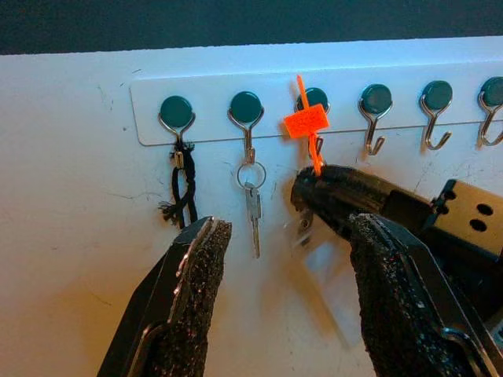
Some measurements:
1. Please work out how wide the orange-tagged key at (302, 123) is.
around 1.5 cm
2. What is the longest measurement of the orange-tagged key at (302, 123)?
around 2.3 cm
